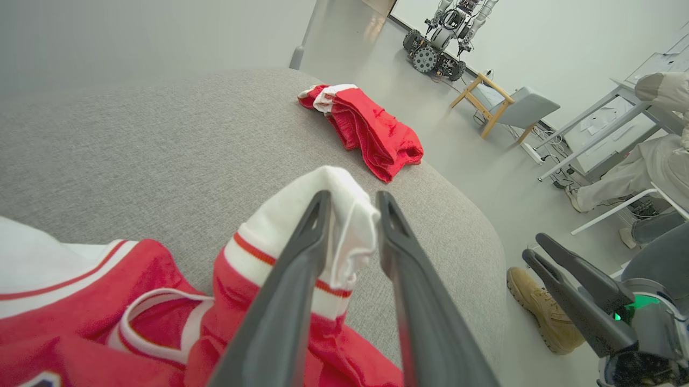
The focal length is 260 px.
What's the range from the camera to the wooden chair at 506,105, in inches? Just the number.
70.5
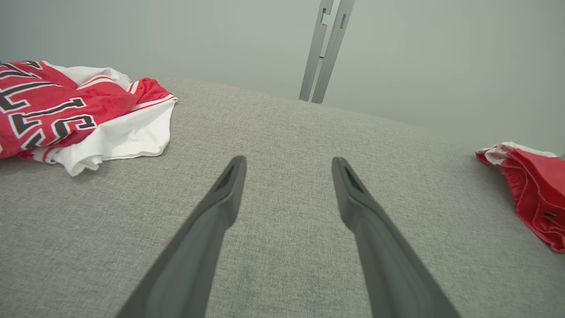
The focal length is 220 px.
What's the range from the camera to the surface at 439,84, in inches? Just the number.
25.3
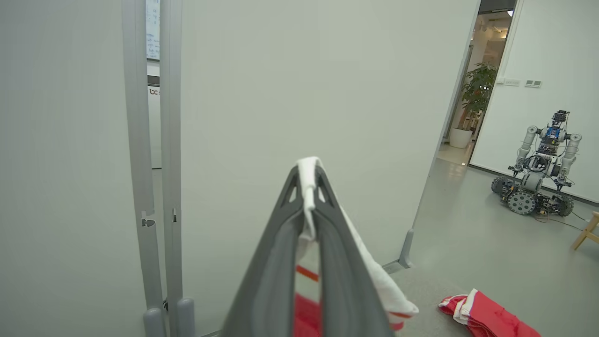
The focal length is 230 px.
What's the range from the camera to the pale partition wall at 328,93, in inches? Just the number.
24.2
